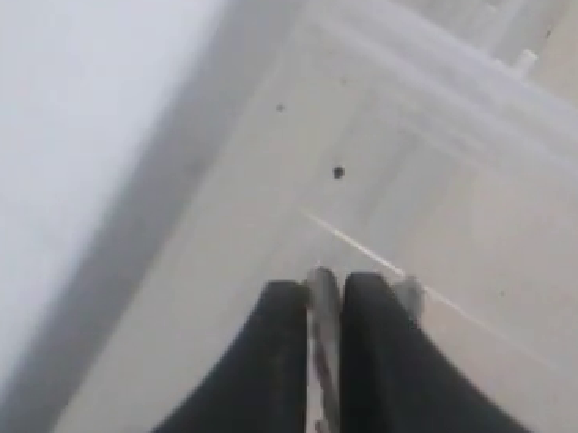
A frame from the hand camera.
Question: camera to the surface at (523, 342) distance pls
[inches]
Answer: 11.0 in.

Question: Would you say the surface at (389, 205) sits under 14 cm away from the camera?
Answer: No.

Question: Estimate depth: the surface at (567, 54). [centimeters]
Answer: 27.8 cm.

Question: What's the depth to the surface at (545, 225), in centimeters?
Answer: 27.9 cm.

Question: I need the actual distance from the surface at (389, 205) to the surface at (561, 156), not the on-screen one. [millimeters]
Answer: 65 mm.

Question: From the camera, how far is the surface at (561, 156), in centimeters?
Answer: 27.8 cm.

